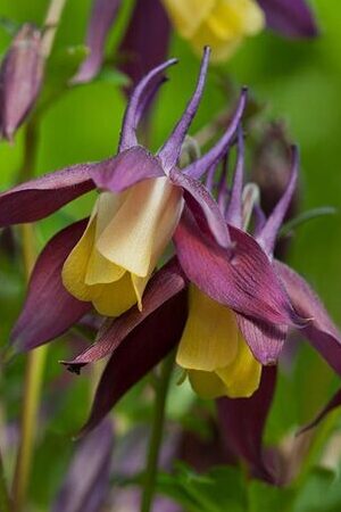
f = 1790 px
To grasp the yellow petal at (x=142, y=225), what opening width is needed (millimeters)? Format: JSON
=> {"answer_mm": 7}
The yellow corolla tube at (x=123, y=245) — real length (millimeters)? Format: JSON
=> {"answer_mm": 16}
